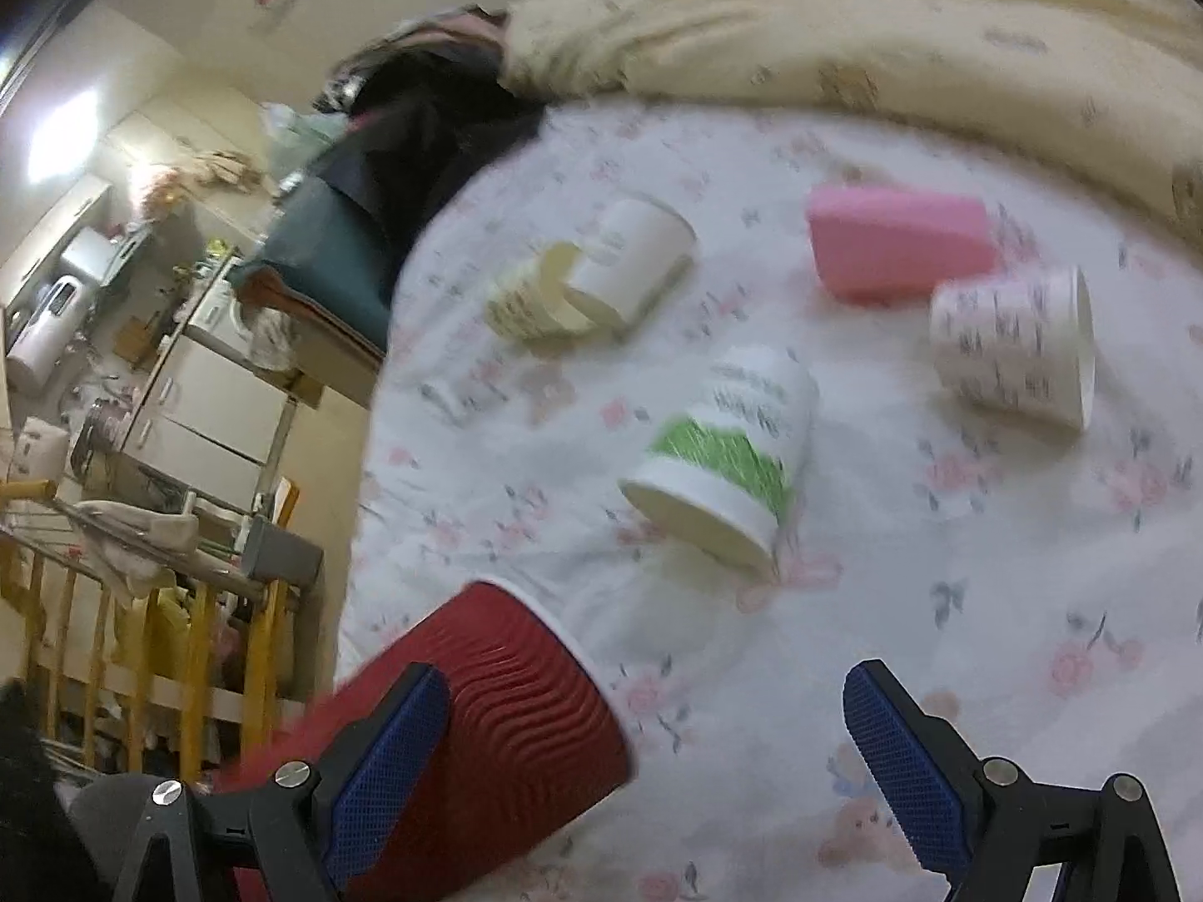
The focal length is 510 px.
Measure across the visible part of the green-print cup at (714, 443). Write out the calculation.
Actual size ~ 6.0 cm
Edge pixels: (663, 428), (799, 469)
Size in pixels = sqrt((799 - 663)**2 + (469 - 428)**2) = 142 px
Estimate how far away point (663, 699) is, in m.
0.232
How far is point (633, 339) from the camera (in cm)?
32.7
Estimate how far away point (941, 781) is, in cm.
6.8
